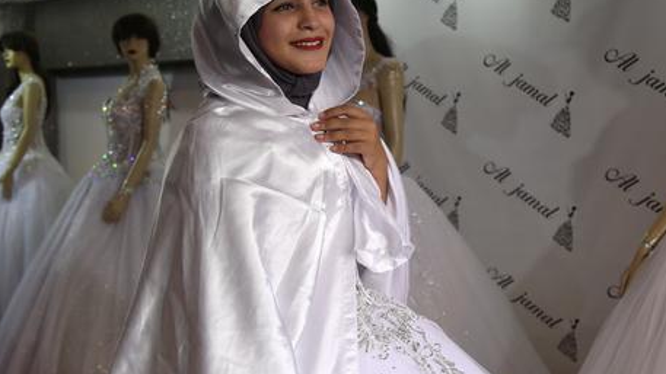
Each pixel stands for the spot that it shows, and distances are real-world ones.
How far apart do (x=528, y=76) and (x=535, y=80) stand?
5 cm

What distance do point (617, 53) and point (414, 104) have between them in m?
1.24

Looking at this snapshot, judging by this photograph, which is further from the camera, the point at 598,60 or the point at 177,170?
the point at 598,60

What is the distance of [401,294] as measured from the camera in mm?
2263

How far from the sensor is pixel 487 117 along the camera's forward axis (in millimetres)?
5666

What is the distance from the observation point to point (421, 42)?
19.7 ft

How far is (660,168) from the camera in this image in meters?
4.90

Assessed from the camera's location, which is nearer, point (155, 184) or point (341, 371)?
point (341, 371)

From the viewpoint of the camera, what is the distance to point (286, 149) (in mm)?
1978

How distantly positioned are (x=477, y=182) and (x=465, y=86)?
0.47 m

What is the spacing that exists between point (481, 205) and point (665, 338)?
2562 millimetres

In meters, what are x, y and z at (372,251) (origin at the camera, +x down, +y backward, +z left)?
(0.12, -2.12, -0.07)

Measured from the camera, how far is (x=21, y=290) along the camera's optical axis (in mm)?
5472

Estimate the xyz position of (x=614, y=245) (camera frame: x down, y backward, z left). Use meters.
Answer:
(0.25, -5.11, -1.22)

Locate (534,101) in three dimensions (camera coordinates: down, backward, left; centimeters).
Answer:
(-40, -544, -93)

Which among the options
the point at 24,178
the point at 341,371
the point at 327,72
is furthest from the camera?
the point at 24,178

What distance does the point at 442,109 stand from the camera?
19.3 ft

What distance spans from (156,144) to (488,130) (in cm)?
158

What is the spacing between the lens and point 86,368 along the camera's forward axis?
4915mm

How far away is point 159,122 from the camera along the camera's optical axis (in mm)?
5319

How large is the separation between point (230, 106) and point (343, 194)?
0.25 m

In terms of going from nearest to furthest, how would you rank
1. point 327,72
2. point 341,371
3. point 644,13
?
point 341,371
point 327,72
point 644,13

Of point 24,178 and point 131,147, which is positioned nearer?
point 131,147
